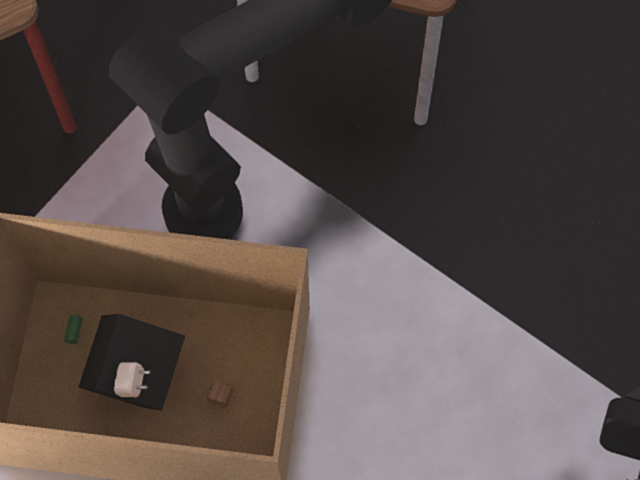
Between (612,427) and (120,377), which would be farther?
(120,377)

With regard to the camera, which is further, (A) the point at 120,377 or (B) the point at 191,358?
(B) the point at 191,358

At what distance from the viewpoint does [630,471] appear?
1663 mm

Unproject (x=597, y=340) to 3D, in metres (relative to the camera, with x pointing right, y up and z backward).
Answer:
(0.556, -0.202, -2.592)

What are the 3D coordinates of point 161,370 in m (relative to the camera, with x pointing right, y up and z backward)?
(-0.197, -0.162, -1.610)

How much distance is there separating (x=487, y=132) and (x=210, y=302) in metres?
1.183

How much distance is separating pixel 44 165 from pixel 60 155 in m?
0.040

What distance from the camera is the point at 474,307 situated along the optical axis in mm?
1748

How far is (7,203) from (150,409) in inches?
45.13

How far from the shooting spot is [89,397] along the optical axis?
1.700 meters

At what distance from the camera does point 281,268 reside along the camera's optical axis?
160.0cm

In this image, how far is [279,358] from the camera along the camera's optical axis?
1.719 meters

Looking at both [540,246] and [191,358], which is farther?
[540,246]

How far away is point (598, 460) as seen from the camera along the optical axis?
1.668m

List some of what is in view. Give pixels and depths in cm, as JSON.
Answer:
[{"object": "plug", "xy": [129, 379], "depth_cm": 155.9}]

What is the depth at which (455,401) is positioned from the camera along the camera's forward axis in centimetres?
169.9

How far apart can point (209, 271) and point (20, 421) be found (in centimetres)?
32.2

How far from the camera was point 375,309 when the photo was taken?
5.735 ft
